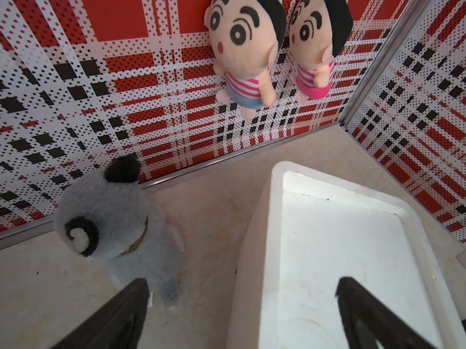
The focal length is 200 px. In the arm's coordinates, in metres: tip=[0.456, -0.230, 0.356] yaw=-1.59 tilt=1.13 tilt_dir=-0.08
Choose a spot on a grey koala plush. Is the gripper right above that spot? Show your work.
Grey koala plush: pixel (109, 224)
Going straight down, the gripper lands at: (218, 326)
Gap right in the picture ≈ -0.147 m
Gap up in the picture ≈ 0.088 m
Picture right, in the arm's axes = (cos(yaw), sin(yaw)) = (cos(-1.59), sin(-1.59)) = (-0.019, -1.000)
Picture up, in the arm's axes = (-sin(yaw), cos(yaw)) = (1.000, -0.019)
Move = gap right × picture right + gap up × picture up = -0.147 × (-0.019, -1.000) + 0.088 × (1.000, -0.019) = (0.091, 0.145) m
Goal = tip + move = (0.456, -0.230) + (0.091, 0.145) = (0.547, -0.085) m
Distance to move = √(0.091² + 0.145²) = 0.171 m
Lined up (within 0.02 m)? 0.171 ≥ 0.02, so no
